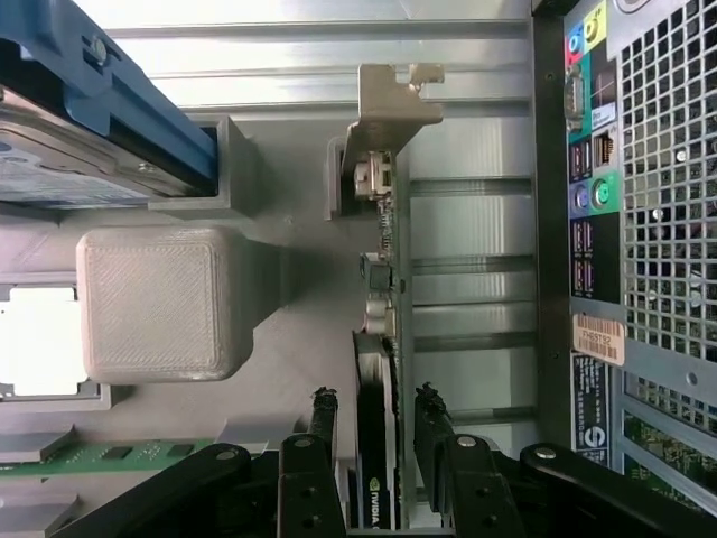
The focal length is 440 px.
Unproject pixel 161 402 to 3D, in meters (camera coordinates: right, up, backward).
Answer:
(-0.097, -0.064, -0.217)

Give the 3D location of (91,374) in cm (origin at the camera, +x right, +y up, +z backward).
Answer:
(-4.8, -1.8, -7.9)

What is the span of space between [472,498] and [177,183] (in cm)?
13.5

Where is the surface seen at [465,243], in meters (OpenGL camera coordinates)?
(0.055, 0.015, -0.226)

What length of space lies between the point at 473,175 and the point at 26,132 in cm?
18.5

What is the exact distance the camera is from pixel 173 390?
217 mm

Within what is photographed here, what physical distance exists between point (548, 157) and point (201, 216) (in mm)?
164

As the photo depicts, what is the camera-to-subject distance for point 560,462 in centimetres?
9.5

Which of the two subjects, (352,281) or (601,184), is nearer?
(601,184)

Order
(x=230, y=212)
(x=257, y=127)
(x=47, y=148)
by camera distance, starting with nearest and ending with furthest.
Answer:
(x=47, y=148), (x=230, y=212), (x=257, y=127)

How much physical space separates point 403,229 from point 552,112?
8.8 centimetres

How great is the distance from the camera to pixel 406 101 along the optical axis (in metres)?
0.097

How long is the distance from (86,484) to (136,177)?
167 mm

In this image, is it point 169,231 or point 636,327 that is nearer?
point 169,231

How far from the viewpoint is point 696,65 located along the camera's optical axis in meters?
0.133

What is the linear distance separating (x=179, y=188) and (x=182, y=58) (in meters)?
0.094

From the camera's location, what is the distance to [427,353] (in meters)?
0.228

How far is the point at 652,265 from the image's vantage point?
0.510ft

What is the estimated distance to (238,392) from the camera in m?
0.219

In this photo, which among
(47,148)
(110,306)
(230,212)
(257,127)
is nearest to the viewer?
(110,306)

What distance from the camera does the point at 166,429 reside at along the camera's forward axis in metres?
0.218

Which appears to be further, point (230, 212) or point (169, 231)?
point (230, 212)

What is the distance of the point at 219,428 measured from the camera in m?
0.219
